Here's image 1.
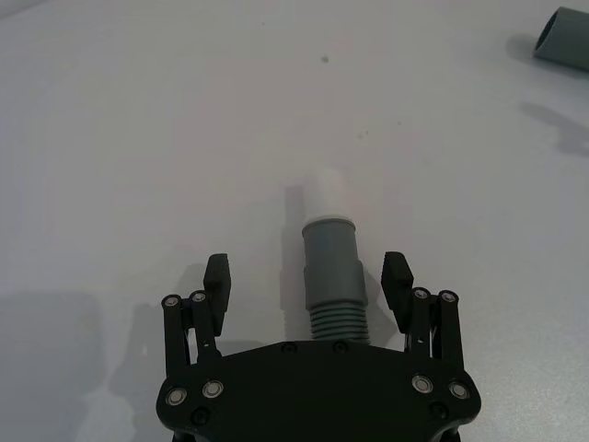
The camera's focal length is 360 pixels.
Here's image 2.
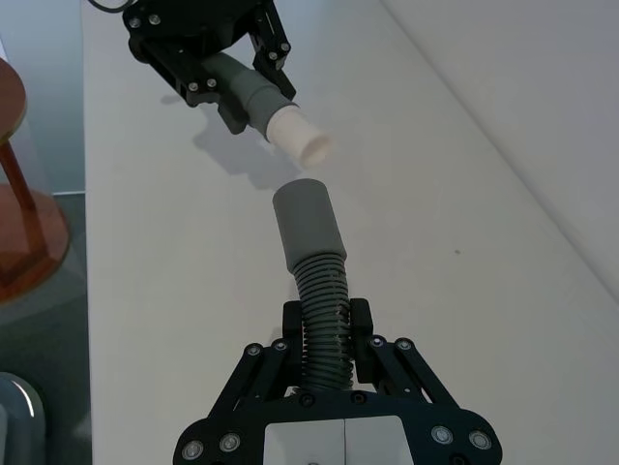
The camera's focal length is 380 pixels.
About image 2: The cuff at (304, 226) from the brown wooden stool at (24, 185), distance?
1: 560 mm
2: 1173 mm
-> 2: 1173 mm
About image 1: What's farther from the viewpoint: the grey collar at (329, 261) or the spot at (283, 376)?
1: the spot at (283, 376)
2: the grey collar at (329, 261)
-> 2: the grey collar at (329, 261)
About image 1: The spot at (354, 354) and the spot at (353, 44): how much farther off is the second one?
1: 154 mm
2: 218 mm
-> 1: 154 mm
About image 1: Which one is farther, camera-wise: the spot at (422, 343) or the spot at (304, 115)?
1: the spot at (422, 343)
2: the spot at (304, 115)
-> 2: the spot at (304, 115)
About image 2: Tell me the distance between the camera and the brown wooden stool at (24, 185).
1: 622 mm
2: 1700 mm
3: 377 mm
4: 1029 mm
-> 4: 1029 mm
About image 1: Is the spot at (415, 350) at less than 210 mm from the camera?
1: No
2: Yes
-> 2: Yes
